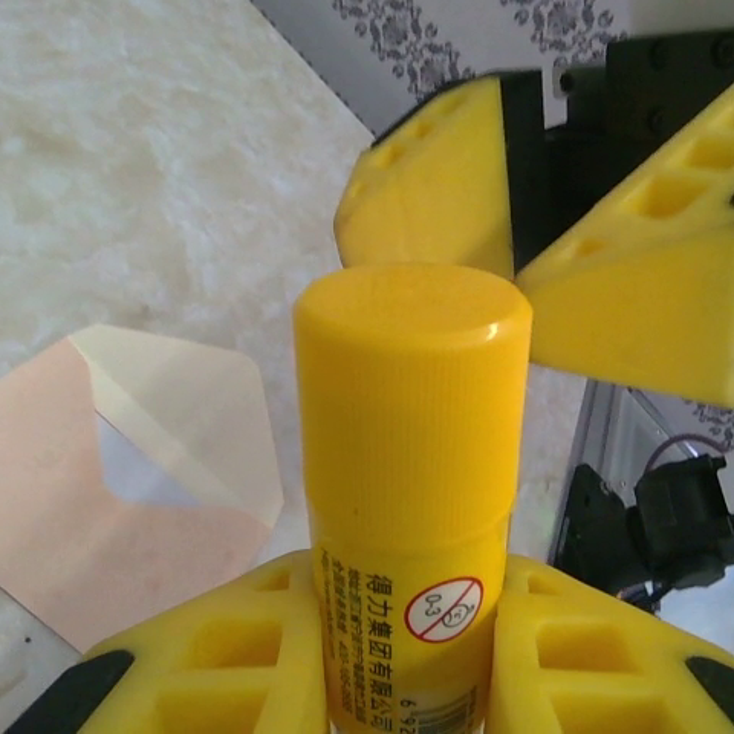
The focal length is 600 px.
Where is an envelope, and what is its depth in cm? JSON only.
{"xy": [92, 557], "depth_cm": 29.2}
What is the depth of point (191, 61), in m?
0.52
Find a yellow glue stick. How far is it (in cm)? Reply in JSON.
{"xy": [410, 350], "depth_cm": 5.4}
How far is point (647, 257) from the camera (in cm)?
9.0
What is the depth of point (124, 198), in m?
0.41
